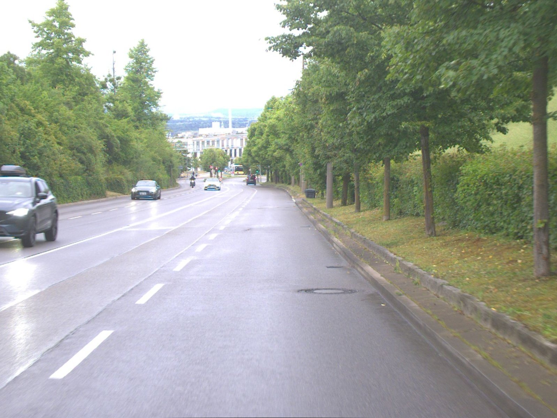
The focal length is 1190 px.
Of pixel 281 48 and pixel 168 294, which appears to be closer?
pixel 168 294

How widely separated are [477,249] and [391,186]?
20.8m

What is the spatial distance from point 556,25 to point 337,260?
1324 cm

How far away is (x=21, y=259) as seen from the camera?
23.6 m

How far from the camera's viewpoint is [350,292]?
57.4 ft

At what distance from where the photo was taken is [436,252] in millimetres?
20067

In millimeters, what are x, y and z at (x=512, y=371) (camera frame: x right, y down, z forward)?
(1779, 1229, 9100)

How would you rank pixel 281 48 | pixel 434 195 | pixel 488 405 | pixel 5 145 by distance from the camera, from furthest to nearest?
pixel 5 145 > pixel 434 195 > pixel 281 48 > pixel 488 405

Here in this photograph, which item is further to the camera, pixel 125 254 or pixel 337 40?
pixel 125 254

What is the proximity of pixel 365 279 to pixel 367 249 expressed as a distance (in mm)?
5652

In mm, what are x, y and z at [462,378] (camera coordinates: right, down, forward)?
(1494, 1370, 9740)

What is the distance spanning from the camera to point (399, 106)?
847 inches

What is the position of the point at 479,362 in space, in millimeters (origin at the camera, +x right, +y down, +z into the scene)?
(1640, 1238, 9748)

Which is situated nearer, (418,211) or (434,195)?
(434,195)

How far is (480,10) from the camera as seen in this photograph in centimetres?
1382

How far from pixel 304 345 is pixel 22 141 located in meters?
43.5

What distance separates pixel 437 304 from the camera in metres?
14.3

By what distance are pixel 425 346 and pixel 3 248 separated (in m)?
17.6

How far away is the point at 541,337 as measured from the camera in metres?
9.68

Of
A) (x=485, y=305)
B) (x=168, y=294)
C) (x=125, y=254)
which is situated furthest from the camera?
(x=125, y=254)

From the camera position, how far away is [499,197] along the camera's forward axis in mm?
20094

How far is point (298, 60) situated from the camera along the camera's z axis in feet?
76.9

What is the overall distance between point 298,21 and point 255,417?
1576cm
